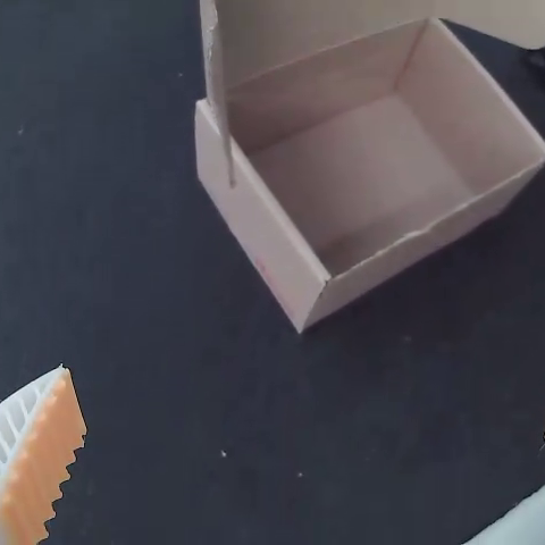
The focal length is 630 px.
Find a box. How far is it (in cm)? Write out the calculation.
Position in the image: (383, 170)
Opposite edges: (196, 166), (543, 166)
Span in pixels = 543 - 196 = 347 px
Physical span ≈ 21.6 cm
Distance from the camera = focal length · physical span / span in pixels = 630 · 21.6 / 347 = 39.2 cm
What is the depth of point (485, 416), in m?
0.386
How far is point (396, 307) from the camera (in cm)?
40.2
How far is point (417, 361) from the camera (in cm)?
39.1
